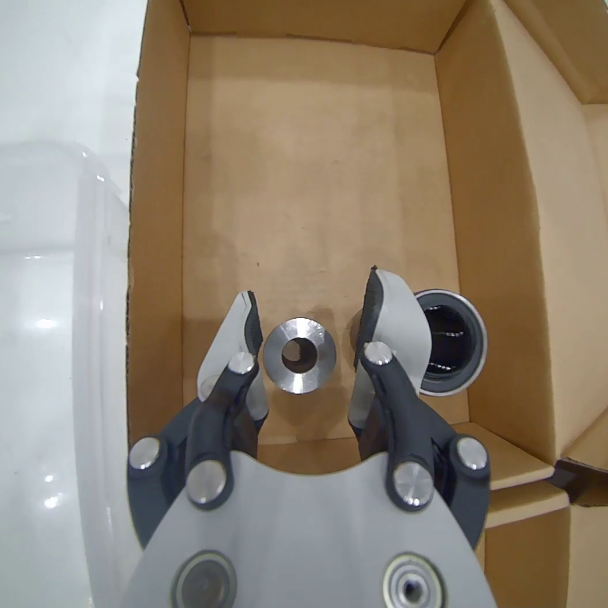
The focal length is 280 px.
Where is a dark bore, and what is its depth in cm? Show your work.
Position in the image: (452, 343)
Endpoints: (448, 306), (451, 373)
Span in pixels = sqrt((451 - 448)^2 + (373 - 306)^2) = 67 px
Actual span: about 3.3 cm
Distance = focal length * actual span / span in pixels = 280 * 3.3 / 67 = 13.8 cm
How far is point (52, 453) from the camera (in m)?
0.167
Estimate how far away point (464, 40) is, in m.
0.192
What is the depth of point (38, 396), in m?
0.169
